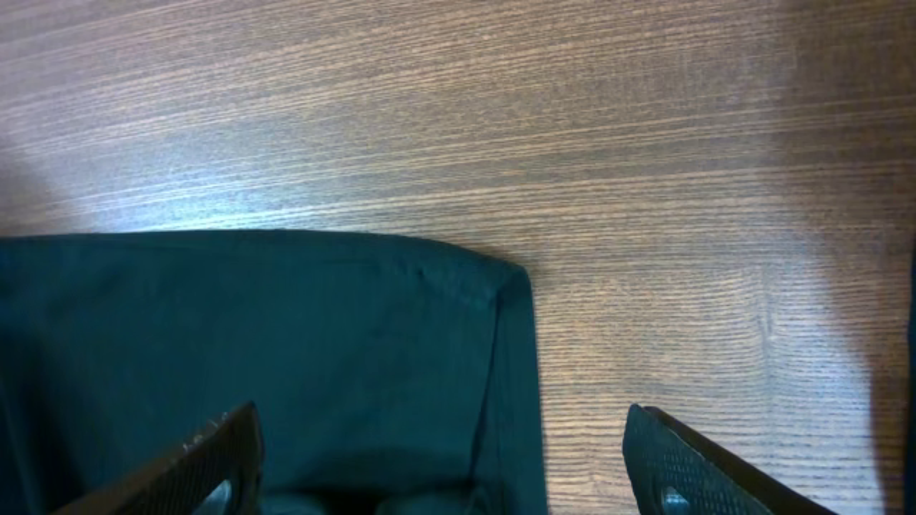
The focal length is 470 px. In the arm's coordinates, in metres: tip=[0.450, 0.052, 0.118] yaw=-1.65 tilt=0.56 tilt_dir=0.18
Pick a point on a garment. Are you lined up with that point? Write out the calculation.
Garment: at (358, 329)
Spot straight below the gripper: (498, 360)
Gap right in the picture ≈ -0.070 m
Gap up in the picture ≈ 0.013 m
Picture right, in the arm's axes = (cos(yaw), sin(yaw)) = (cos(-1.65), sin(-1.65)) = (-0.079, -0.997)
Picture up, in the arm's axes = (-sin(yaw), cos(yaw)) = (0.997, -0.079)
Move = gap right × picture right + gap up × picture up = -0.070 × (-0.079, -0.997) + 0.013 × (0.997, -0.079) = (0.018, 0.069) m
Target = tip + move = (0.450, 0.052) + (0.018, 0.069) = (0.468, 0.121) m
Distance to move = √(0.018² + 0.069²) = 0.071 m
Lined up (within 0.02 m)? 0.071 ≥ 0.02, so no
